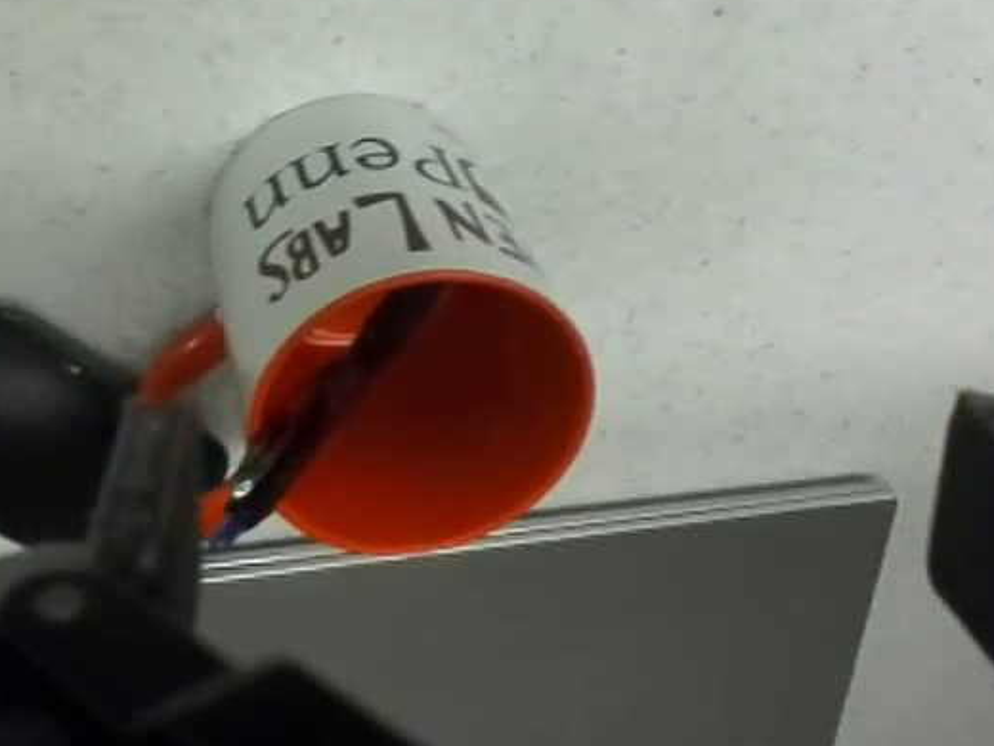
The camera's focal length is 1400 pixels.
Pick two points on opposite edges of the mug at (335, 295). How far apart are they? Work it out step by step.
Actual size: about 11.9 cm
Endpoints: (214, 192), (554, 483)
Size in pixels = sqrt((554 - 214)^2 + (483 - 192)^2) = 448 px
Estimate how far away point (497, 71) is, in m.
0.395
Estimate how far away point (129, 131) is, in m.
0.387
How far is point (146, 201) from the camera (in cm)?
39.9
